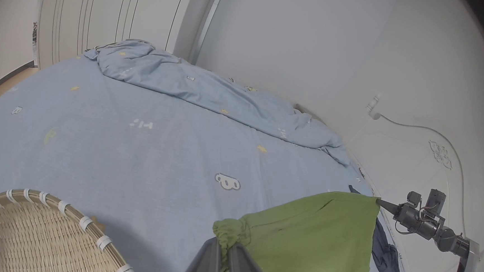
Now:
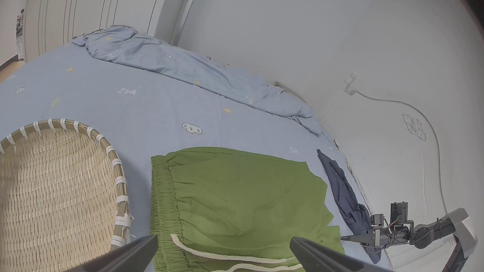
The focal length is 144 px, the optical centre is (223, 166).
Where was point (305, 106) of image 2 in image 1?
[334, 135]
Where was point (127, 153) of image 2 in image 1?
[146, 233]
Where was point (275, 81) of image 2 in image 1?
[296, 103]
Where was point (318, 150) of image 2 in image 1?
[350, 186]
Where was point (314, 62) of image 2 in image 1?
[335, 83]
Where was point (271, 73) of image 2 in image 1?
[291, 95]
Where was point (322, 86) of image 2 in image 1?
[344, 108]
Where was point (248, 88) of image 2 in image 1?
[280, 118]
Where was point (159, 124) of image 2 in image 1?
[186, 178]
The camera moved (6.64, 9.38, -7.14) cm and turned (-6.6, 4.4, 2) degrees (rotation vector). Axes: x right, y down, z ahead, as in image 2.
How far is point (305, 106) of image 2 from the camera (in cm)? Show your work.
In image 1: (334, 135)
Lens distortion: too large to triangulate
Estimated depth: about 79.5 cm
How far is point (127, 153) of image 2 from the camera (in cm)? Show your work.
In image 1: (146, 233)
Lens distortion: too large to triangulate
Estimated depth: about 23.5 cm
